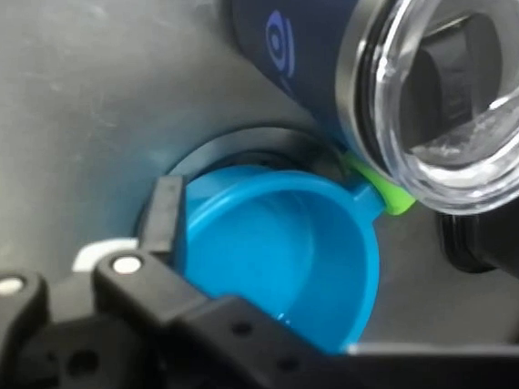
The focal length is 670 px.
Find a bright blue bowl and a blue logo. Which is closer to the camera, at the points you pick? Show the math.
Bright blue bowl: at (281, 240), depth ≈ 32.6 cm
Blue logo: at (278, 31), depth ≈ 21.9 cm
Compare the depths: 21.9 < 32.6
Closer to the camera: blue logo
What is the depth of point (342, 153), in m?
0.312
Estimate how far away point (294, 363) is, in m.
0.084
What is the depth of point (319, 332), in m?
0.328
